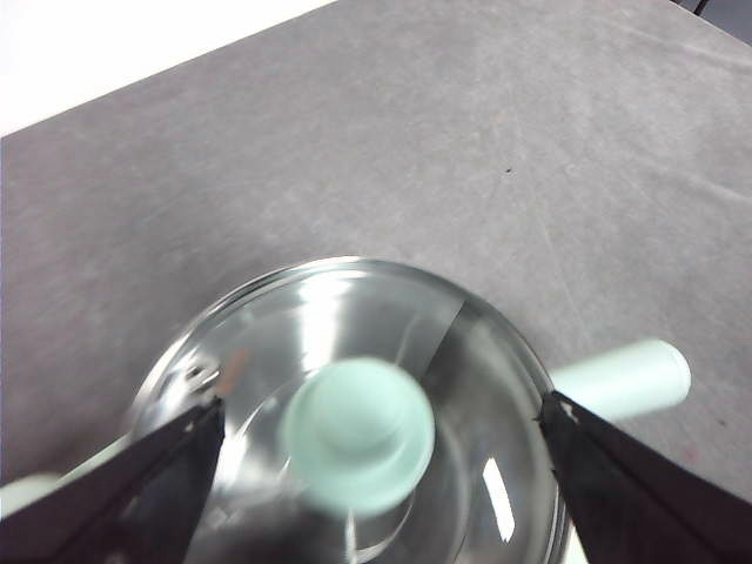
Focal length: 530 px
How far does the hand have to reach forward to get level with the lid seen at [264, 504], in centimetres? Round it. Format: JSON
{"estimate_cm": 6}
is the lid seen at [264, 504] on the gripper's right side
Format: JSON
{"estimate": false}
